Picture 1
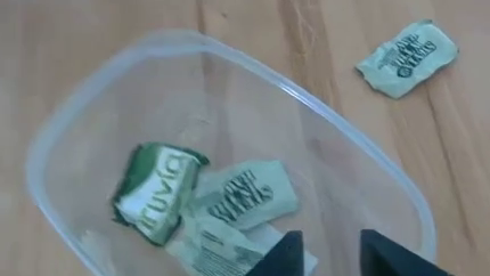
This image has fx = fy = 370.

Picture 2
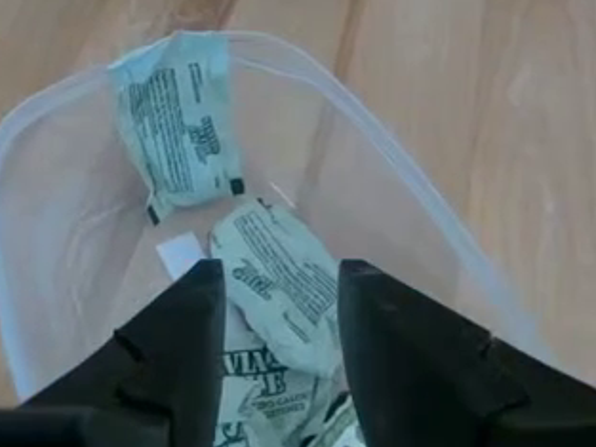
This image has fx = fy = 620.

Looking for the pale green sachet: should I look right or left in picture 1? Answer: Right.
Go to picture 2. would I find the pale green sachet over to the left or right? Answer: Left.
